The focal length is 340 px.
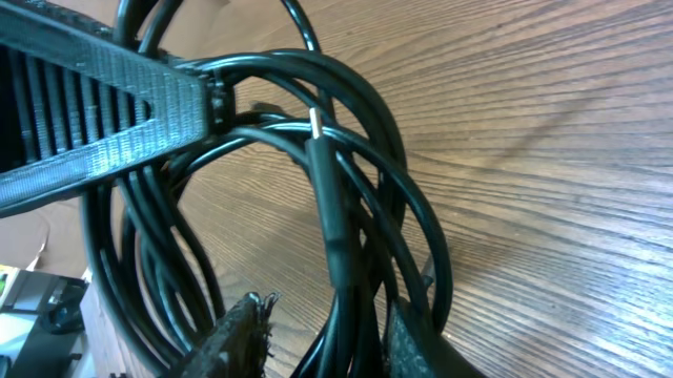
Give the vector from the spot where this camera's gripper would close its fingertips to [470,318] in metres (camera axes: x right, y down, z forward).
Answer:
(0.079, 0.041, 0.102)

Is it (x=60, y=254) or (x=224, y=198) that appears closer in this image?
(x=224, y=198)

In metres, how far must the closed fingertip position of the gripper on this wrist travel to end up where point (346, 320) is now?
0.014

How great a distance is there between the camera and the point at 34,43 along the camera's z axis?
3.24 inches

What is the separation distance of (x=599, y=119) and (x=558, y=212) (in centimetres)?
5.8

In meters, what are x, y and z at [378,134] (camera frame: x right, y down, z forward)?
(0.013, -0.015, 0.100)

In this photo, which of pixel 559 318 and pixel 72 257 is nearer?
pixel 559 318

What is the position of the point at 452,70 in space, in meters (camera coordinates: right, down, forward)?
(0.096, -0.094, 0.275)

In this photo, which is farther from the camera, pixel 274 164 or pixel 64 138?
pixel 274 164

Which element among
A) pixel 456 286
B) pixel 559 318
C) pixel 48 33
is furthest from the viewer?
pixel 456 286

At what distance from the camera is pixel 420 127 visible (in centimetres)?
27.7

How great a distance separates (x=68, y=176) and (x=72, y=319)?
3.716 metres

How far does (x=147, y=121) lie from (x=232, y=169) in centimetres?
40.4

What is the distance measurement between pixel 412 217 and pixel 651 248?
0.421 feet

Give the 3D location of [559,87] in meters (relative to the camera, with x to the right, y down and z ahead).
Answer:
(0.141, -0.062, 0.211)

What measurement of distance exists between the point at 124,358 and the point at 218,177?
30.0cm

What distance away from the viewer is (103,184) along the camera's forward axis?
93 millimetres

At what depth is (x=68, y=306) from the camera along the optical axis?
9.572 ft

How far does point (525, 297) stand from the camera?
0.182 metres

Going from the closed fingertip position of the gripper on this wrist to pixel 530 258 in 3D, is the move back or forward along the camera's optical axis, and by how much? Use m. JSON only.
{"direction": "forward", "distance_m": 0.092}

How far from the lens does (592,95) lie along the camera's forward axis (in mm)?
197

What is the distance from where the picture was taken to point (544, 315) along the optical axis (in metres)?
0.174

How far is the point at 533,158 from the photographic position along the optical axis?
20.6 cm

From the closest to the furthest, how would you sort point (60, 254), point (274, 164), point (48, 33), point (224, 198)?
point (48, 33), point (274, 164), point (224, 198), point (60, 254)

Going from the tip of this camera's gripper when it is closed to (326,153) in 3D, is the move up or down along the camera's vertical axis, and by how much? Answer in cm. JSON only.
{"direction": "up", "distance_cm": 4.2}

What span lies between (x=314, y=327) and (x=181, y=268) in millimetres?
188

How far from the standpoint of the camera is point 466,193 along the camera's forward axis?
0.747ft
